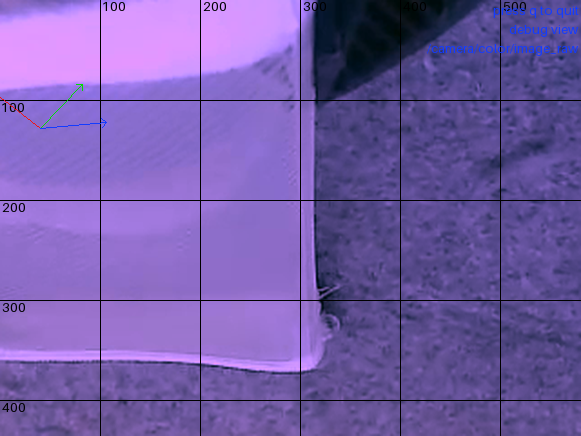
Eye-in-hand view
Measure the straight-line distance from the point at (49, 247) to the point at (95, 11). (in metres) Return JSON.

{"estimate_m": 0.180}

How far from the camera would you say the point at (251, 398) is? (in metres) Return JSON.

{"estimate_m": 0.300}

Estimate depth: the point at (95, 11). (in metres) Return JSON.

{"estimate_m": 0.103}

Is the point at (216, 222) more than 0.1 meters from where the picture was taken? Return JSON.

{"estimate": true}

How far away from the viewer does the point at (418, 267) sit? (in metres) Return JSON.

{"estimate_m": 0.292}

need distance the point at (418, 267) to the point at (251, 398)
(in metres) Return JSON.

{"estimate_m": 0.077}

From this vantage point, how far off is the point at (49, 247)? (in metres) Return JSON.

{"estimate_m": 0.271}

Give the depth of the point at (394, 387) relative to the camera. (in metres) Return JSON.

{"estimate_m": 0.300}

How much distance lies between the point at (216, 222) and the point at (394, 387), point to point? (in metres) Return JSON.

{"estimate_m": 0.093}

